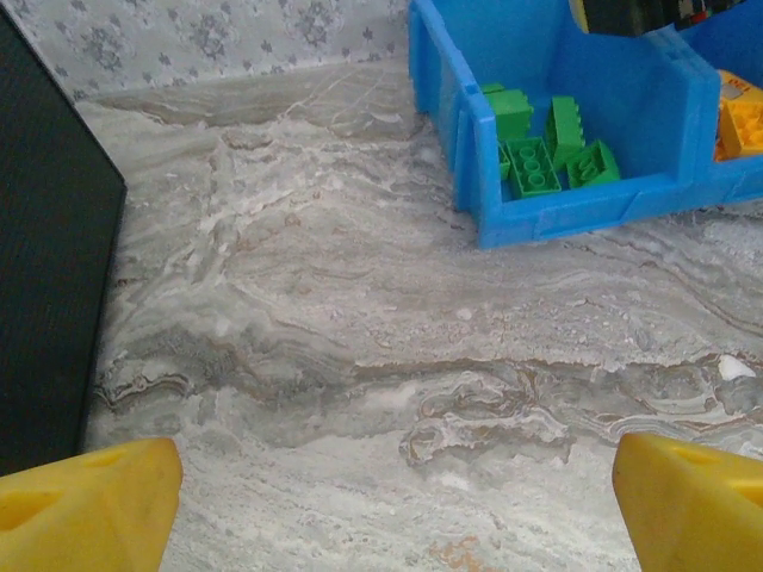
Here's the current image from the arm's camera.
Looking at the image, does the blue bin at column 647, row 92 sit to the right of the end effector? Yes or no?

Yes.

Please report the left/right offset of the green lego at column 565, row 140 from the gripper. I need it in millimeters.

143 mm to the right.

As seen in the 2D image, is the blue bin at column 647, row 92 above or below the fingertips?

Above.

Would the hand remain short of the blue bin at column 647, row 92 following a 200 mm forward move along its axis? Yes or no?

Yes.

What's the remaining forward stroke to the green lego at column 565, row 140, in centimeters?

33.3 cm.

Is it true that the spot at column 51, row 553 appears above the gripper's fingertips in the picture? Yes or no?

No.

